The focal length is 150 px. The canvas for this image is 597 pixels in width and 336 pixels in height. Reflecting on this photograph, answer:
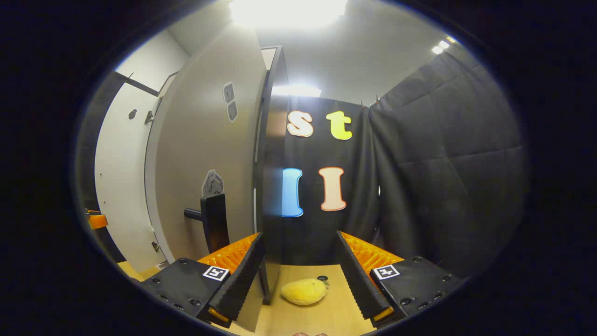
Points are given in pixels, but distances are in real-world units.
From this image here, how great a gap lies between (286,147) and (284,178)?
202 millimetres

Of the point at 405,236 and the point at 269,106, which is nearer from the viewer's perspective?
the point at 269,106

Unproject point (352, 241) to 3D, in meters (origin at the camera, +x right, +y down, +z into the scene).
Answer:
(0.049, 0.073, 0.116)

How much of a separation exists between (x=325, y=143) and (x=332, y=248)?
80.1cm

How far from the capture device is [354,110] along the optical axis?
44.82 inches

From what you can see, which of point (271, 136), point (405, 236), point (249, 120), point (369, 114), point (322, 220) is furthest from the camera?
point (369, 114)

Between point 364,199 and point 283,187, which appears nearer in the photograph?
point 283,187

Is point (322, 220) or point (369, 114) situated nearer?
point (322, 220)

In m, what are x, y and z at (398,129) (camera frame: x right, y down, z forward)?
(0.615, -0.294, 0.739)

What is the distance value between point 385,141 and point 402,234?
68.1cm

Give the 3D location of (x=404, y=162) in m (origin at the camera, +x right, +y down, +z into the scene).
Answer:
(0.589, -0.056, 0.681)

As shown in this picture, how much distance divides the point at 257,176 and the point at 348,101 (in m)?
1.314

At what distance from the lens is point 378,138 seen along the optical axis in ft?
3.188

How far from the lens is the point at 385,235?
2.442 feet

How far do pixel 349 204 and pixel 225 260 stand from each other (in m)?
0.948

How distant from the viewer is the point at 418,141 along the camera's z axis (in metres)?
0.572

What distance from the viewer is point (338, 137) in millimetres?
1023

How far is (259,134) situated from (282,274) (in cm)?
82.3

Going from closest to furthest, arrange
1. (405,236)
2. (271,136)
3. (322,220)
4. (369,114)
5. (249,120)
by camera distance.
(249,120), (271,136), (405,236), (322,220), (369,114)

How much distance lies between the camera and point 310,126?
3.156 feet

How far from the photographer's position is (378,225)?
2.802 feet

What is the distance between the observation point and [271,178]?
15.73 inches

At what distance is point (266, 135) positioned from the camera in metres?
0.312
